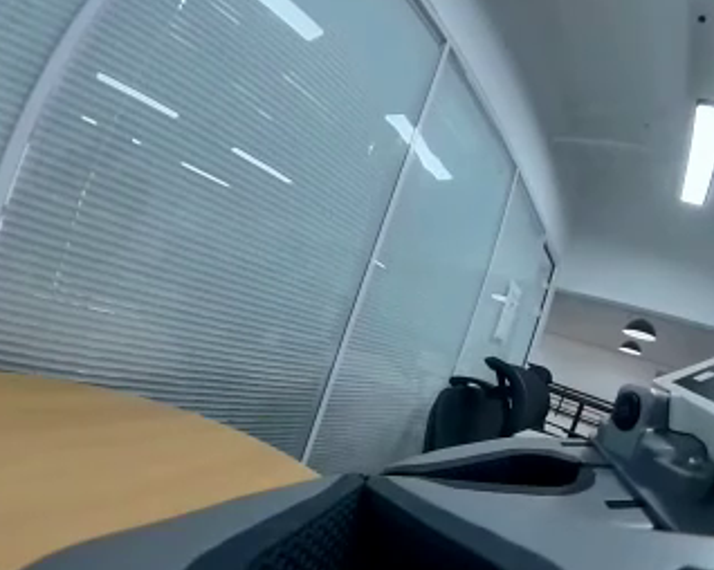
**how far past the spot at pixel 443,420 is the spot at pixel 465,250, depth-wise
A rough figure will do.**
126 centimetres

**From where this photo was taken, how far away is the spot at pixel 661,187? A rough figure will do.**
293 centimetres

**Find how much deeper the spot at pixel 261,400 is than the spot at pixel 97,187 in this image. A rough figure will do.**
44 centimetres

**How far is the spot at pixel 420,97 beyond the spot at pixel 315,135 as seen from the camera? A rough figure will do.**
30 centimetres

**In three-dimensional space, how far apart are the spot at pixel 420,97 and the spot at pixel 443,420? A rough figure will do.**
128 centimetres

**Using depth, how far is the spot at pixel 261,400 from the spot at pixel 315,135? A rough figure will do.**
89 centimetres

